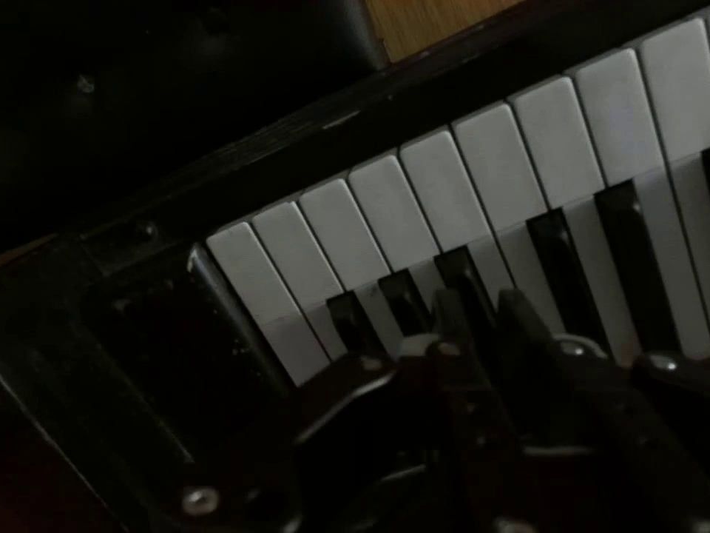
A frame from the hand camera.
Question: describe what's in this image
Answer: A dim, tilted view of one end of a piano-style keyboard with white and black keys, with dark gripper fingers reaching in from the bottom.

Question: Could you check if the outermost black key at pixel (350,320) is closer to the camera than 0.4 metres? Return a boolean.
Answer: true

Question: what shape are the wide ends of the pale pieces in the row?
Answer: They're roughly rectangular with slightly rounded corners.

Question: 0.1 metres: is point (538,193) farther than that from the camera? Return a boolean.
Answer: true

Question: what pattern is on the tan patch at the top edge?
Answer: wood grain

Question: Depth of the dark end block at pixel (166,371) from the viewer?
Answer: 0.261 metres

